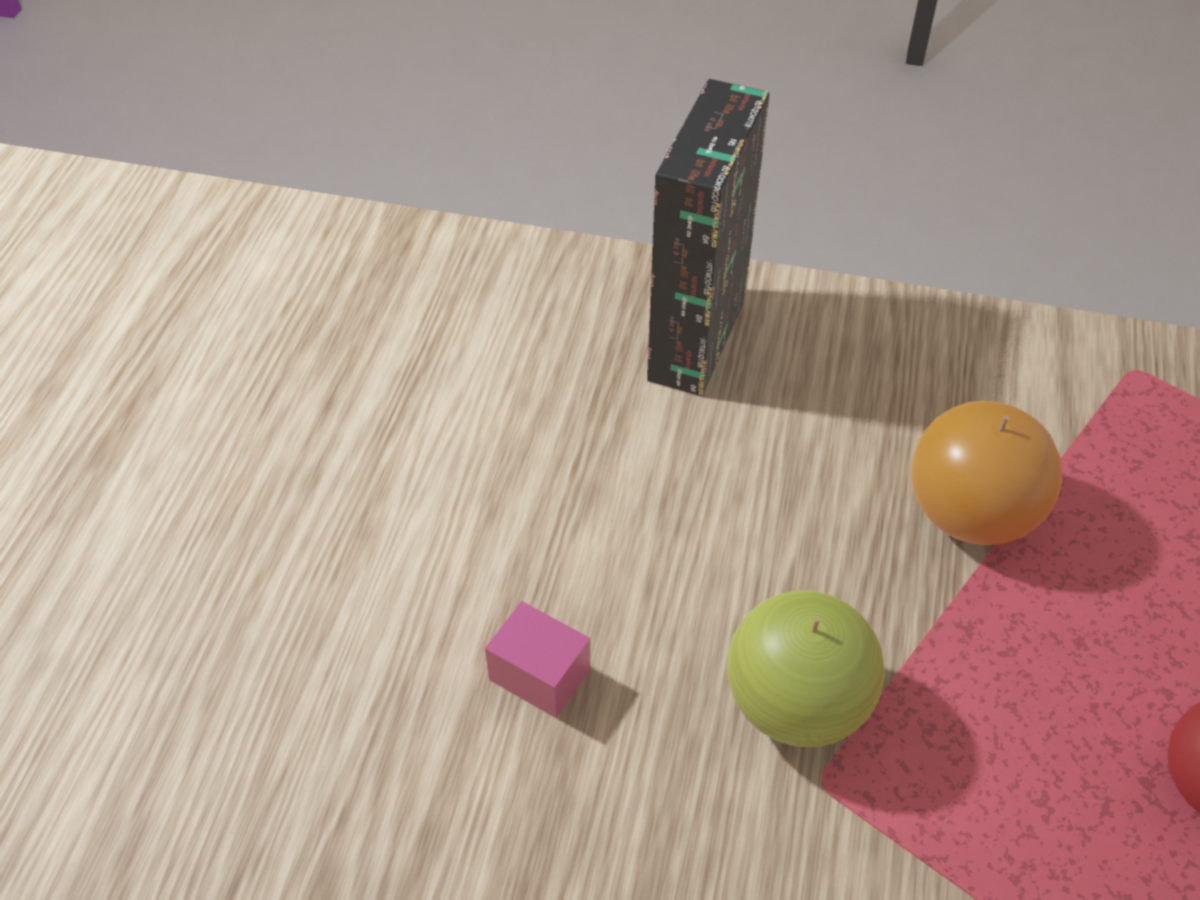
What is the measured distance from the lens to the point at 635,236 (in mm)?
2226

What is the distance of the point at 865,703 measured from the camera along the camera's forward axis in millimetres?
612

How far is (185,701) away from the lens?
66.9 centimetres

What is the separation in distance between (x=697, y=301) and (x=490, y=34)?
80.07 inches

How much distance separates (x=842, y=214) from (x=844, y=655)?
1760 millimetres

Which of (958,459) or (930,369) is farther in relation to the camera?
(930,369)

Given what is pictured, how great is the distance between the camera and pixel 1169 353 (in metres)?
0.823

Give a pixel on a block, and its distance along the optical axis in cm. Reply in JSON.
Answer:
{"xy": [538, 658], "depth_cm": 64.7}

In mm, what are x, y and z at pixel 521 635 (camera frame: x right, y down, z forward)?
(-40, 94, 655)

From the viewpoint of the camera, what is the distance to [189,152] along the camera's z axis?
7.779ft

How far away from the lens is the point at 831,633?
2.005ft

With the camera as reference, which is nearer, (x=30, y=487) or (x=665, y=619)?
(x=665, y=619)

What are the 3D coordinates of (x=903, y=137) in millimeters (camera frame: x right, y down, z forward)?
(564, -581, 2397)

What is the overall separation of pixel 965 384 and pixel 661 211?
9.46 inches

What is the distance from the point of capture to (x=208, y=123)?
2.425 m

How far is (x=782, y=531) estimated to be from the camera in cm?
73.6

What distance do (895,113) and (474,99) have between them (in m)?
0.802

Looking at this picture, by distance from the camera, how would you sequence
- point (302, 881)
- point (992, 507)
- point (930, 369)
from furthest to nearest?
point (930, 369) → point (992, 507) → point (302, 881)
